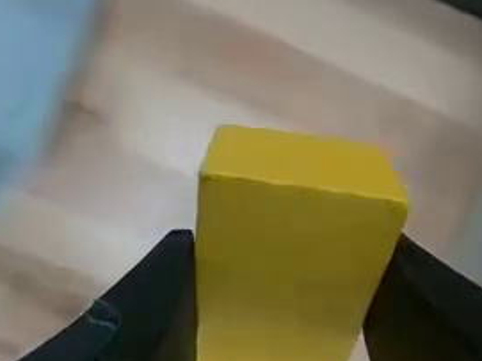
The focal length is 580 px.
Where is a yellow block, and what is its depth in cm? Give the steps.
Location: (301, 192)
Edge pixels: (196, 255), (375, 284)
Size in the image = √((375 - 196)² + (284 - 255)²) = 181 px
Actual size ≈ 2.9 cm
Distance = focal length × actual size / size in the image = 580 × 2.9 / 181 = 9.3 cm
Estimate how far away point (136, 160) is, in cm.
31.7
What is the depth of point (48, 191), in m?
0.320
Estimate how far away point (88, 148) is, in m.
0.316
